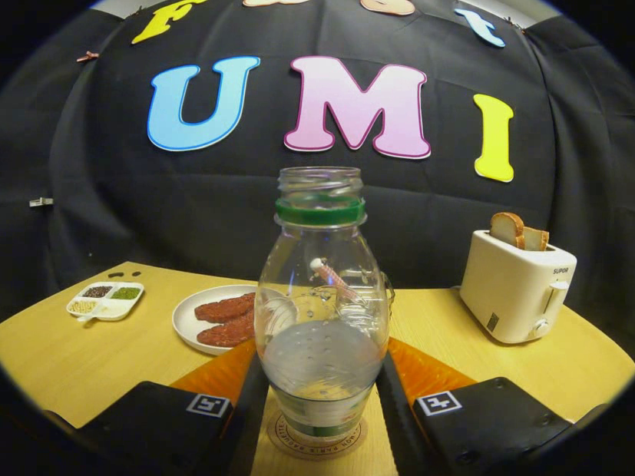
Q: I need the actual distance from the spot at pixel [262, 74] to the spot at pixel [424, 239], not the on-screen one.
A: About 23.5 inches
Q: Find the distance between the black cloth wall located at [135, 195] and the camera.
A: About 21.0 inches
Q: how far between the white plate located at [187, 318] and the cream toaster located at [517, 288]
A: About 19.4 inches
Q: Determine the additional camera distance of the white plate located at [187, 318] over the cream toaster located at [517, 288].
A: About 4.0 inches
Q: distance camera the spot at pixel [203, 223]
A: About 21.5 inches
